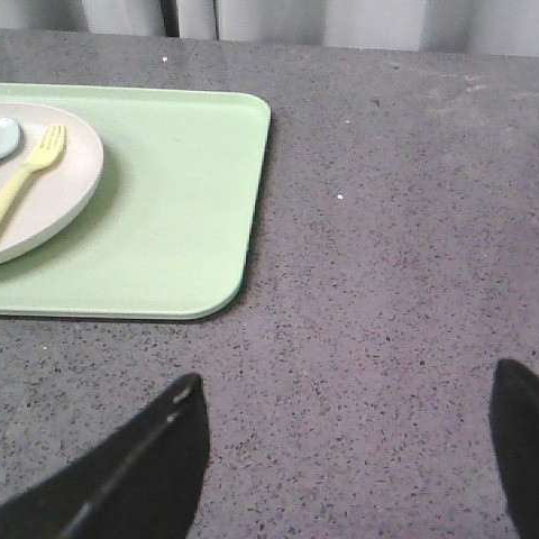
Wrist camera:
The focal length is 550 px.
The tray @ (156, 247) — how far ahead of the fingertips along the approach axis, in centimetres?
Close to 28.3 cm.
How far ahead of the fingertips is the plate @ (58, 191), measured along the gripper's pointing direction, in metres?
Looks like 0.334 m.
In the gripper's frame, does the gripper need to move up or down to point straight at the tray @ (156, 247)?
The gripper should go down.
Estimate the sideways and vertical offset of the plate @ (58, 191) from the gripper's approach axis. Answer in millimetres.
Go 232 mm left and 36 mm down.
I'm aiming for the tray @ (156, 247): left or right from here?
Left, as far as I can tell.
